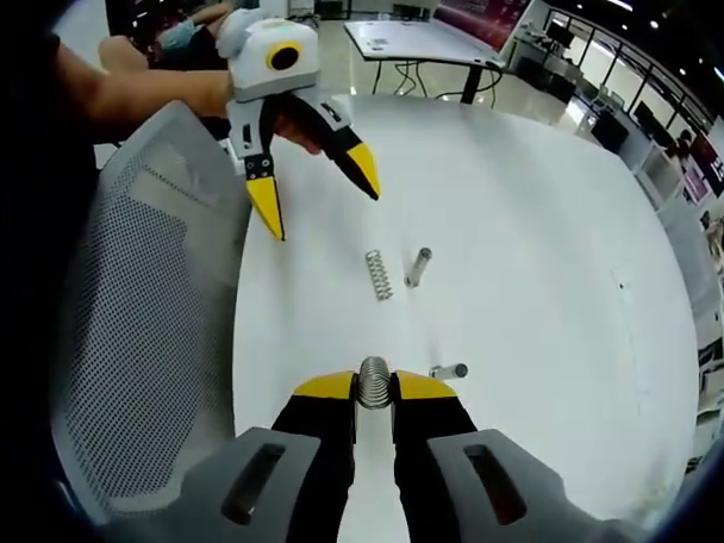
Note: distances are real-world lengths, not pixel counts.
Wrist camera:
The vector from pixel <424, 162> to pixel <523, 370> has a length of 30.9 centimetres.
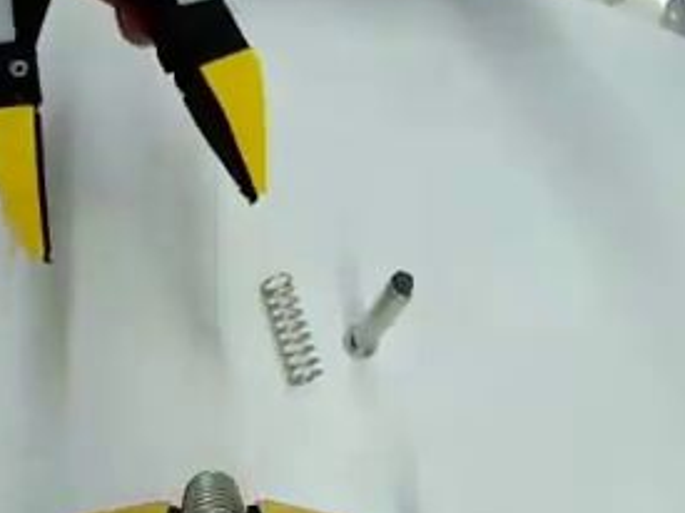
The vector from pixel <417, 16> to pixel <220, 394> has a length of 36.8 centimetres.
